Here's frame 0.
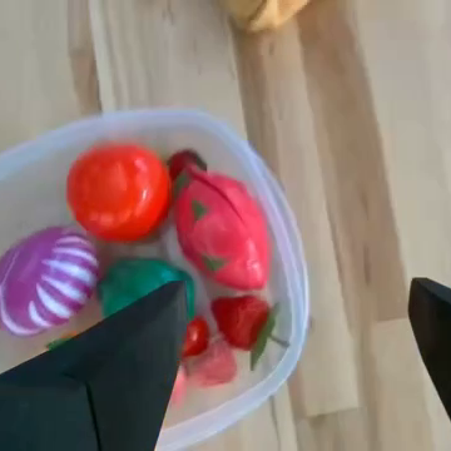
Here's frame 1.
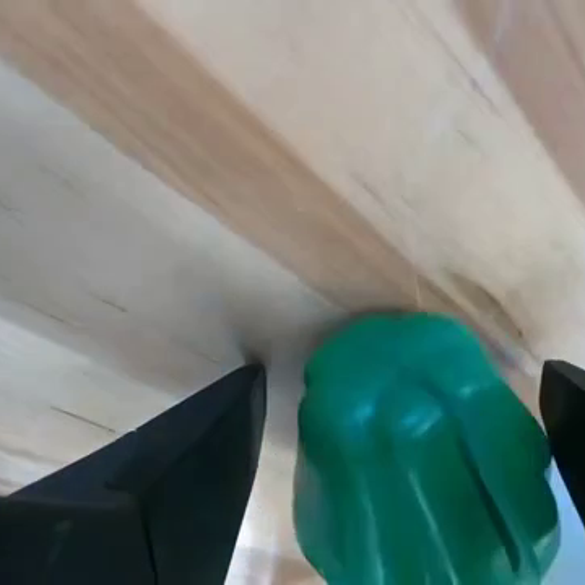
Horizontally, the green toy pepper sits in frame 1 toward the right.
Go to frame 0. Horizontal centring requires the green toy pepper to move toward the right.
